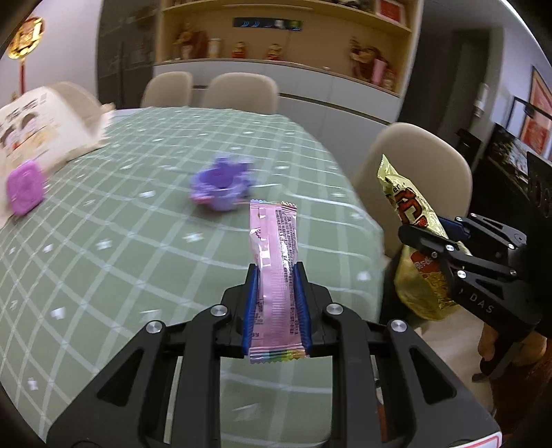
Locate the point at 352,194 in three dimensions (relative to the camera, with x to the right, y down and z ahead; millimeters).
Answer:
(127, -41, 328)

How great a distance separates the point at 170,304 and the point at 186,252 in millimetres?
60

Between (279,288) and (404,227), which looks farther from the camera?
(404,227)

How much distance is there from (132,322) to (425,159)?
29.17 inches

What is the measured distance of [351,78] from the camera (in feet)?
3.13

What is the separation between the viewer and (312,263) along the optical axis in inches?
8.41

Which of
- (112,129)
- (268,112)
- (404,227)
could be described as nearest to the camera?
(404,227)

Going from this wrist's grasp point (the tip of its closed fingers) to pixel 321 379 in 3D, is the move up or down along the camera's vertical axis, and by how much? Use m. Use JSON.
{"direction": "down", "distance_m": 0.089}

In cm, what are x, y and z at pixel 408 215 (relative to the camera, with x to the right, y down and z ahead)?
(10.8, -0.3, 14.5)

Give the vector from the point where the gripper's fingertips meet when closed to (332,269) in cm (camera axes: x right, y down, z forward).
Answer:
(6.0, 1.7, 8.0)

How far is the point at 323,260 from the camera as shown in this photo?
0.717ft

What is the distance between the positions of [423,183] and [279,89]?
0.96 metres

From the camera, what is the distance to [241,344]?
2.50 inches

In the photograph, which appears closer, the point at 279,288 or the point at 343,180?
the point at 279,288

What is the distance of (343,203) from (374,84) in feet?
3.64

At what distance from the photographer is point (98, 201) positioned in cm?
22.8

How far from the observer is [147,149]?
35.8 cm

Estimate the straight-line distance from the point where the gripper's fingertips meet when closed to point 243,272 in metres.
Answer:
0.07

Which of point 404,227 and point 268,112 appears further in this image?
point 268,112

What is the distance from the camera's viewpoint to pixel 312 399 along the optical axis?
11.3 cm

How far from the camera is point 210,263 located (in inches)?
7.66

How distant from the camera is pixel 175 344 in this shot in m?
0.06

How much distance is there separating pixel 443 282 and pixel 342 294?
98mm

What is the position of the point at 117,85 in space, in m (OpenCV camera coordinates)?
(-1.340, -1.148, 1.157)

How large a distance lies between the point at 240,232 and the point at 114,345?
175mm

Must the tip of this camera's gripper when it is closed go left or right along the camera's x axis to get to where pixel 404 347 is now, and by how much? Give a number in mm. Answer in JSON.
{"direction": "right", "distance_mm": 45}

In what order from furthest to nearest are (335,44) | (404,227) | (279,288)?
(335,44) > (404,227) > (279,288)
